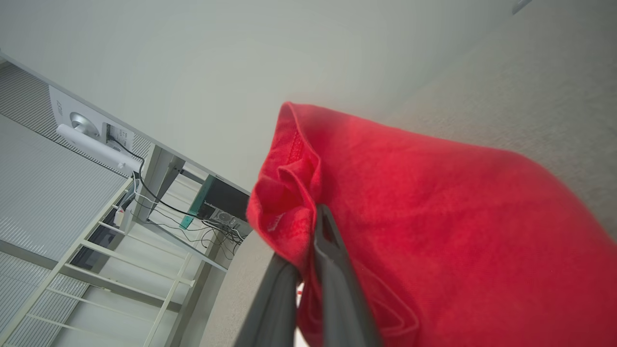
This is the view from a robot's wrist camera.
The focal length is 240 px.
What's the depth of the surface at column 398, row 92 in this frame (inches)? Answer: Around 23.9 inches.
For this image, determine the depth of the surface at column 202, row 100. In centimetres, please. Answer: 70.6 centimetres or so.
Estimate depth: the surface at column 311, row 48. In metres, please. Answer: Depth: 0.567 metres.
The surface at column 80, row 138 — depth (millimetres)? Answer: 999 millimetres, roughly.
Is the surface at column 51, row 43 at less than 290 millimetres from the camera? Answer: No.
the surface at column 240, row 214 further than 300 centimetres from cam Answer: No.
